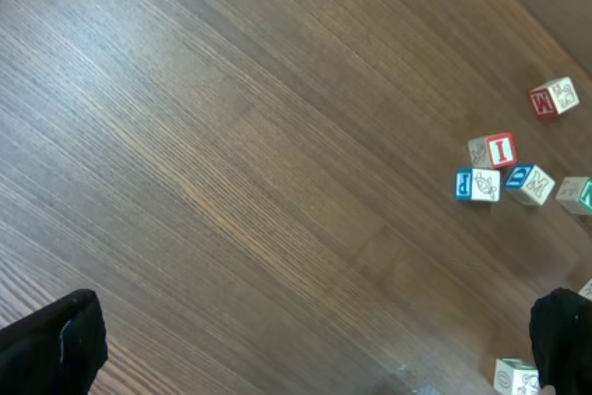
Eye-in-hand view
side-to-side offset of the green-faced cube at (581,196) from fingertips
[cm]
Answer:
Probably 25.9 centimeters right.
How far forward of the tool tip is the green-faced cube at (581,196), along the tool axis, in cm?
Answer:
About 32.4 centimeters along the axis.
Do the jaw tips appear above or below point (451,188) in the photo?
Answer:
The jaw tips appear below point (451,188) in the photo.
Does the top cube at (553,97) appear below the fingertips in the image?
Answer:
No.
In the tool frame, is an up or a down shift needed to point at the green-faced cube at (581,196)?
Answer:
It's down in the gripper's frame.
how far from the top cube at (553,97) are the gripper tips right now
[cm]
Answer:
It measures 44.1 centimeters.
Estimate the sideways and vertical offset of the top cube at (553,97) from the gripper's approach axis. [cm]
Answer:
Move the gripper 23.0 centimeters right and 7.8 centimeters down.
